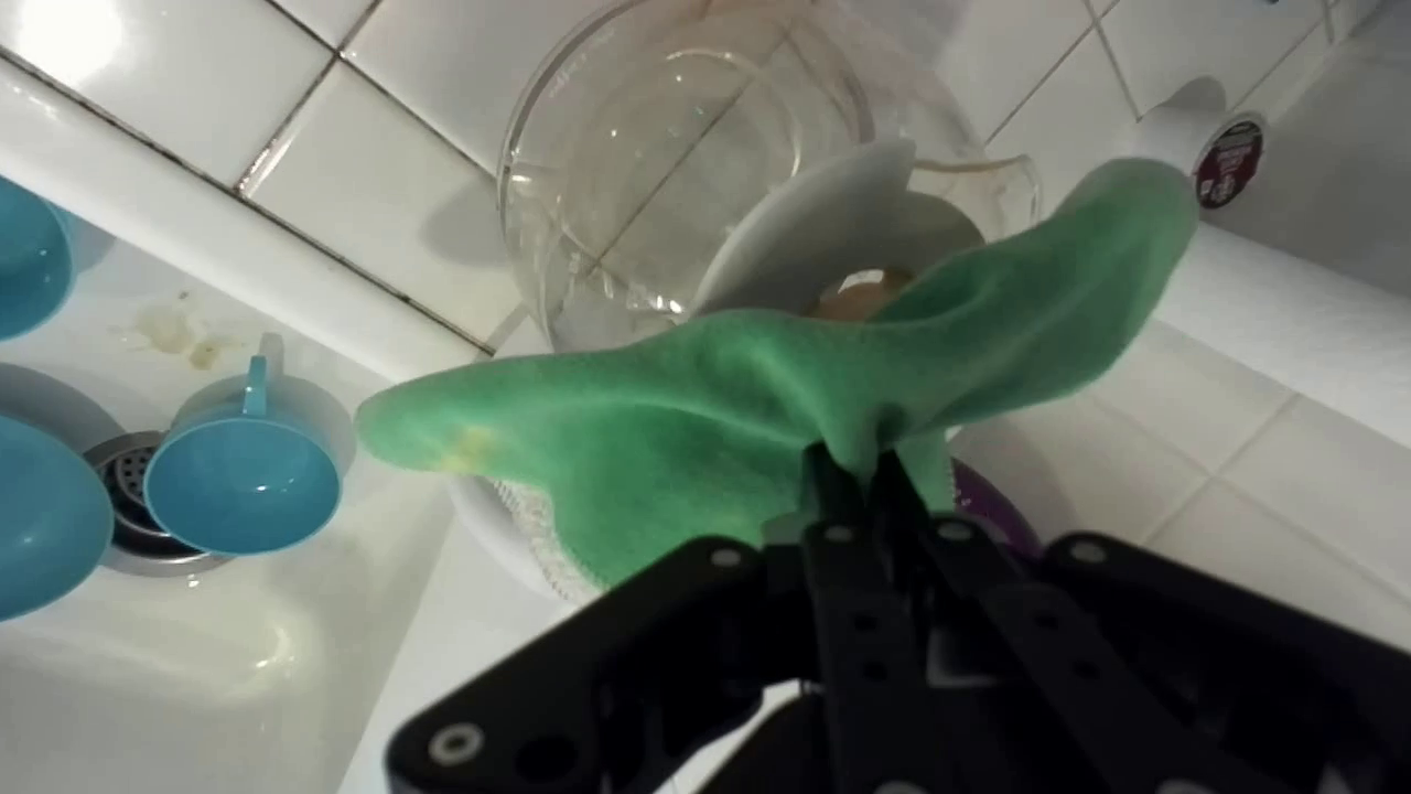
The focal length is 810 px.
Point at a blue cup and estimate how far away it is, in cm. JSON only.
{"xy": [243, 483], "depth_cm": 49.4}
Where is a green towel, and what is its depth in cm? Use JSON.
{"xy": [654, 431], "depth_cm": 17.5}
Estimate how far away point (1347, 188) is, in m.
0.41
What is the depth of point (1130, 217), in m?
0.16
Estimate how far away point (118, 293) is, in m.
0.43
